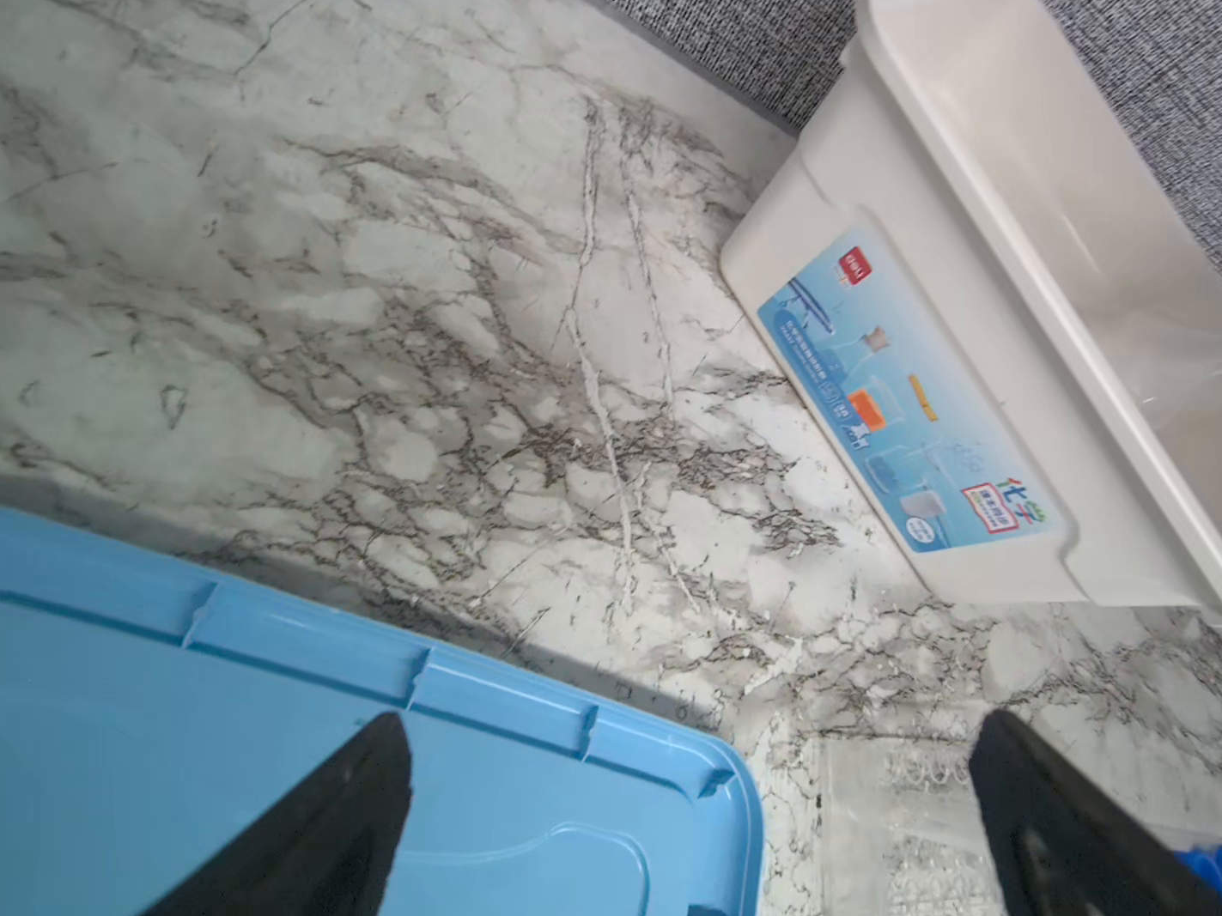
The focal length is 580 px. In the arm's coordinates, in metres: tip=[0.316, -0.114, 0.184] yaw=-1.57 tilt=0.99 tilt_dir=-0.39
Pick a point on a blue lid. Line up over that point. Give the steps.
Blue lid: pixel (95, 698)
Going straight down, the gripper lands at: (467, 716)
Error right in the picture: about -0.113 m
Error up in the picture: about 0.008 m
Picture right, in the arm's axes = (cos(yaw), sin(yaw)) = (cos(-1.57), sin(-1.57)) = (0.001, -1.000)
Picture up, in the arm's axes = (-sin(yaw), cos(yaw)) = (1.000, 0.001)
Move = error right * picture right + error up * picture up = -0.113 * (0.001, -1.000) + 0.008 * (1.000, 0.001) = (0.008, 0.113) m
Goal = tip + move = (0.316, -0.114) + (0.008, 0.113) = (0.324, -0.001) m
Length of the move = sqrt(0.008^2 + 0.113^2) = 0.113 m
Lined up before moving (within 0.02 m)? 0.113 >= 0.02, so no
